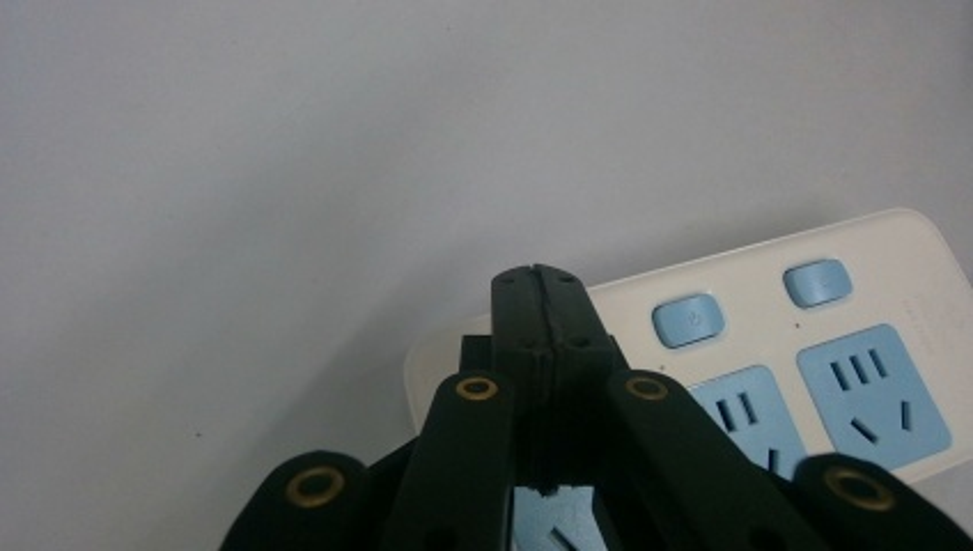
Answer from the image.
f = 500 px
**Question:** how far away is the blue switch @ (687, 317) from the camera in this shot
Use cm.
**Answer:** I'd estimate 13.3 centimeters.

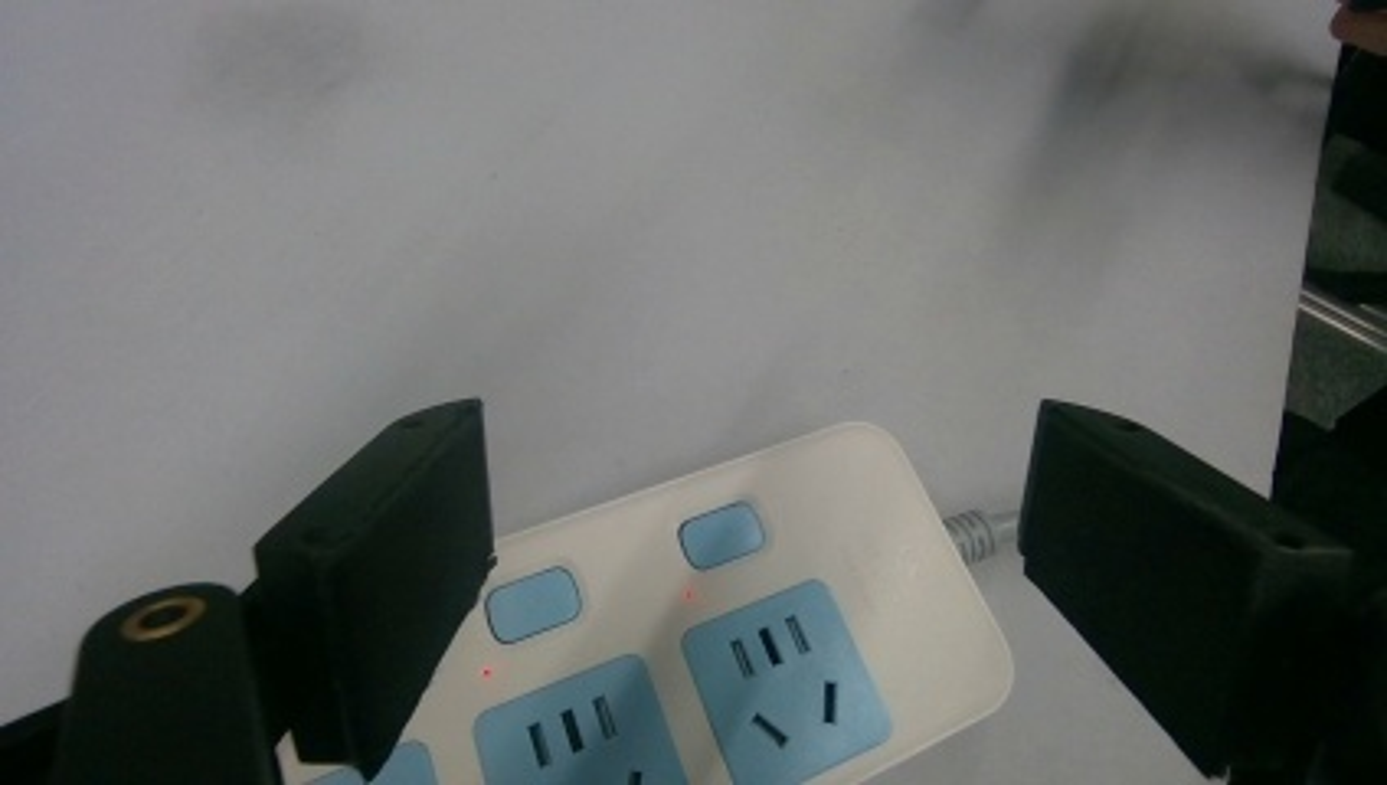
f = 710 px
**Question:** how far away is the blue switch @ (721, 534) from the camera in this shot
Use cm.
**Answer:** I'd estimate 15.8 centimeters.

